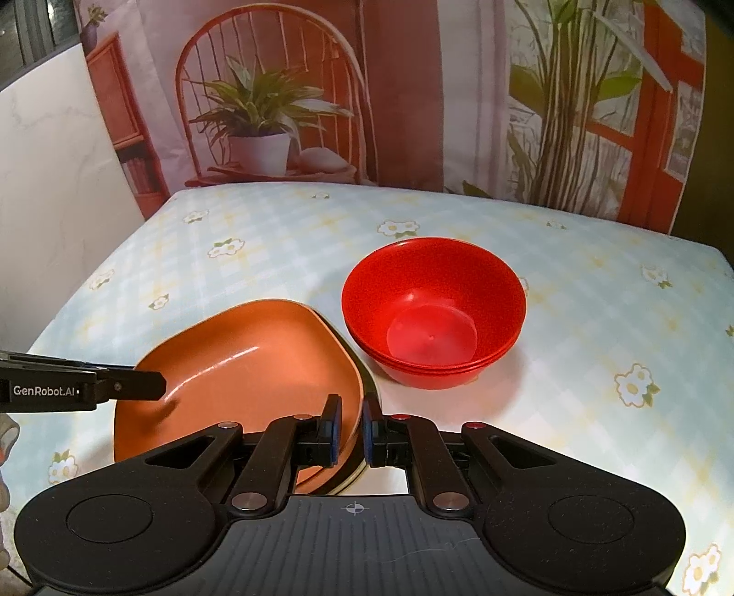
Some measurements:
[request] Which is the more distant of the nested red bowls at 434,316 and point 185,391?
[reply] nested red bowls at 434,316
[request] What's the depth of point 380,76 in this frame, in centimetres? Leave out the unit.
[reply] 40.6
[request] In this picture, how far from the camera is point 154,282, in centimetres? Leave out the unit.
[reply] 35.4
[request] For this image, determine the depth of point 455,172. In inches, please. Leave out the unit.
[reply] 18.9
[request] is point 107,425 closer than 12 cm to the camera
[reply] No
